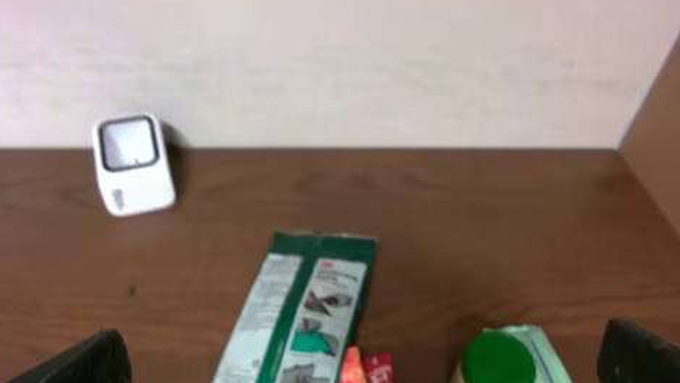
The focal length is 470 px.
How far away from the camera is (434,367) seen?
512 millimetres

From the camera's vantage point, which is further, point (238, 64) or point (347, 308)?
point (238, 64)

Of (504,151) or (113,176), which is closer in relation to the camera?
(113,176)

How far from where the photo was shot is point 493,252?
63.4 centimetres

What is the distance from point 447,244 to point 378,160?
19.2 cm

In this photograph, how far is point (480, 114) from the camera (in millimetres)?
747

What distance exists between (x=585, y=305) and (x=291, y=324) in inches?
14.55

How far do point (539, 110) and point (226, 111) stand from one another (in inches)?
19.50

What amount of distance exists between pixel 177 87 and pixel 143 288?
0.963 ft

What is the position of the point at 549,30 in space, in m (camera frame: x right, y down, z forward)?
(0.298, -0.228, 0.652)

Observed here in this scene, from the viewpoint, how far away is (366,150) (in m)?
0.778

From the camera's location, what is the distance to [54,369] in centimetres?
7.5

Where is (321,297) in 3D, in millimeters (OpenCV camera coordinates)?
(-20, 122, 538)

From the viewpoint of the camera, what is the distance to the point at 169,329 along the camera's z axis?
1.752 ft

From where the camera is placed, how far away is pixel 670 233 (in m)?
0.672

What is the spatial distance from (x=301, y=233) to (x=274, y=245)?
0.130 ft

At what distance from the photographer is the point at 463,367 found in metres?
0.439

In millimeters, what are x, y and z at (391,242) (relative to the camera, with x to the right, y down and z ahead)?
(71, 70, 639)

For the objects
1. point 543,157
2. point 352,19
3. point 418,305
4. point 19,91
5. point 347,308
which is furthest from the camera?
point 543,157

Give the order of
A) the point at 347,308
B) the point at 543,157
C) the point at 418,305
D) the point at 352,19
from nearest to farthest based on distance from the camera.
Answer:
the point at 347,308
the point at 418,305
the point at 352,19
the point at 543,157

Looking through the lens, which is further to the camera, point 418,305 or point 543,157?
point 543,157

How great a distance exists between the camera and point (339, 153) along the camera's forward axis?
77.2 centimetres

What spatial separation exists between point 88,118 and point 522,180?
67.9 cm
